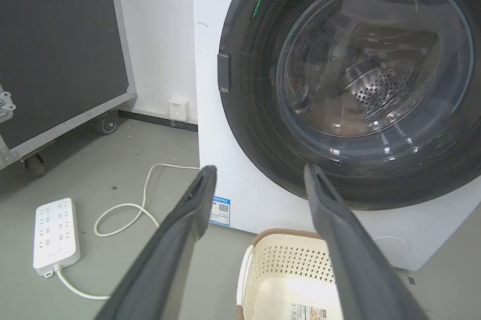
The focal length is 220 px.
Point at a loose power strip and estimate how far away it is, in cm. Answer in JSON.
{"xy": [55, 235], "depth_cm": 57.8}
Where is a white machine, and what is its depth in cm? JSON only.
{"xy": [264, 203], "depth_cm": 56.6}
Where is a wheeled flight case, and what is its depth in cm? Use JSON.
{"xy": [51, 59], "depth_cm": 69.7}
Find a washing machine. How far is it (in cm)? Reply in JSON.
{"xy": [206, 135], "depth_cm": 49.2}
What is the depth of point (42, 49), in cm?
66.3
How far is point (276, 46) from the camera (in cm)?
37.1
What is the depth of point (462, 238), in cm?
73.4
